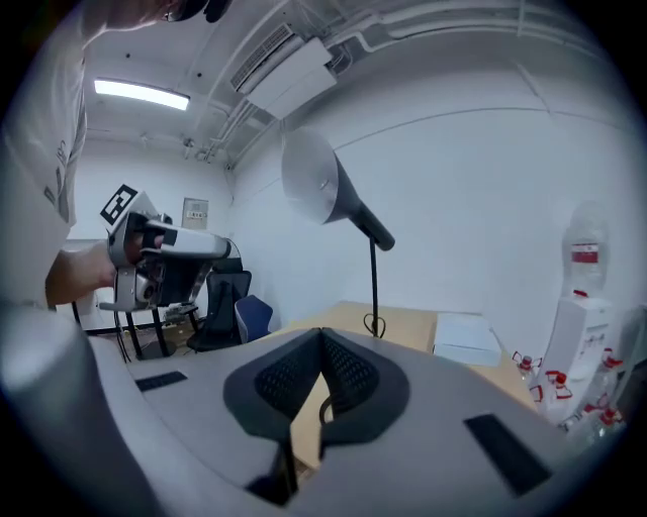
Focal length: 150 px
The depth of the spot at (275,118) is 1.67 meters.
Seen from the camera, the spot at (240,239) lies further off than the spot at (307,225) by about 0.90 meters.
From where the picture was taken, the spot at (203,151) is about 1.91 meters away.
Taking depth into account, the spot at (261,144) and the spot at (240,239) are 1.61 meters apart.
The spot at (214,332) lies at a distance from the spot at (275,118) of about 2.69 meters.
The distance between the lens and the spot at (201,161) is 2.11 meters.
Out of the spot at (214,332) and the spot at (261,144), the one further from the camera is the spot at (261,144).
